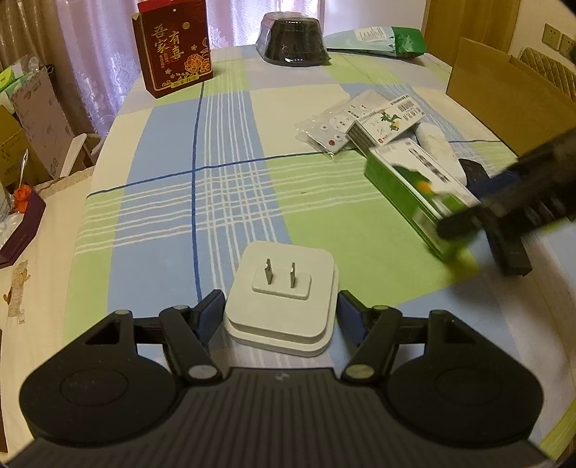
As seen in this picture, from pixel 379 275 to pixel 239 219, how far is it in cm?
11.6

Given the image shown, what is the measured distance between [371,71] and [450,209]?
15.09 inches

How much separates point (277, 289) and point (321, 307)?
2.5cm

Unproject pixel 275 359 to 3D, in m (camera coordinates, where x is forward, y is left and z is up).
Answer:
(0.145, 0.004, -0.076)

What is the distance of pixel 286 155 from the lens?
0.26 meters

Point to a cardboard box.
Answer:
(504, 94)

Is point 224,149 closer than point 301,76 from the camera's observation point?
Yes

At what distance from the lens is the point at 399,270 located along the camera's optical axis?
0.18 metres

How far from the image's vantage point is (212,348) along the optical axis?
14.9cm

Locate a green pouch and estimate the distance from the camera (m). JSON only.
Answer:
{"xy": [377, 39], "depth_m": 0.482}

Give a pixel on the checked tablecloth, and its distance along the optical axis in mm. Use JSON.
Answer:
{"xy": [201, 201], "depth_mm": 225}

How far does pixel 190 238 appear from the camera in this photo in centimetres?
20.1

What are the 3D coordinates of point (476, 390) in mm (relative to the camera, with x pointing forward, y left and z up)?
(42, -46, -38)

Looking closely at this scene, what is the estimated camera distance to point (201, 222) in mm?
211

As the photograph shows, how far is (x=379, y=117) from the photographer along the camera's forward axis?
255 mm

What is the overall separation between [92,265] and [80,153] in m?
1.06

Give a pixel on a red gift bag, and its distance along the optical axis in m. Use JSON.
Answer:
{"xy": [172, 50], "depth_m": 0.311}

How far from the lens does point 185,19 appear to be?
0.28 metres

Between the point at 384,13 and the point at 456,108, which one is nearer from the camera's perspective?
the point at 456,108

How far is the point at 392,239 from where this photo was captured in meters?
0.20

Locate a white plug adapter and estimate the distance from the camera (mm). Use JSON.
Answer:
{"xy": [284, 302], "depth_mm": 135}

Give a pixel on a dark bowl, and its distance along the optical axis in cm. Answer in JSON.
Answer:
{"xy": [291, 36], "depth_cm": 39.1}

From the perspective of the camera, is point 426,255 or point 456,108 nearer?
point 426,255
